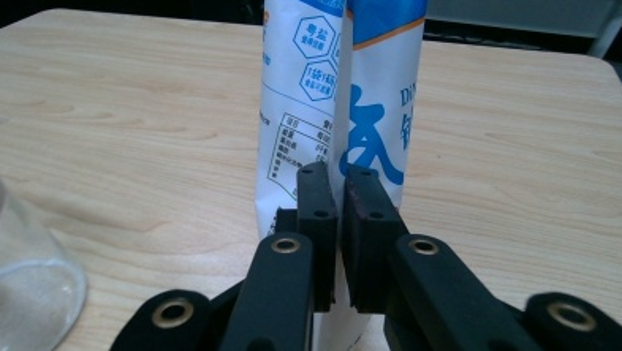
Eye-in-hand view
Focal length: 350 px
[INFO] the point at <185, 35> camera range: 18.0 inches
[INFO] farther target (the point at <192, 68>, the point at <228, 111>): The point at <192, 68>
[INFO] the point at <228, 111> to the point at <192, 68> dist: 4.2 inches
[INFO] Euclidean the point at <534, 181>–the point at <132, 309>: 10.7 inches
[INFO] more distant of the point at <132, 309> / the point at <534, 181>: The point at <534, 181>
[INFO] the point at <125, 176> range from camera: 10.5 inches
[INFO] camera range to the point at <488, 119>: 11.7 inches
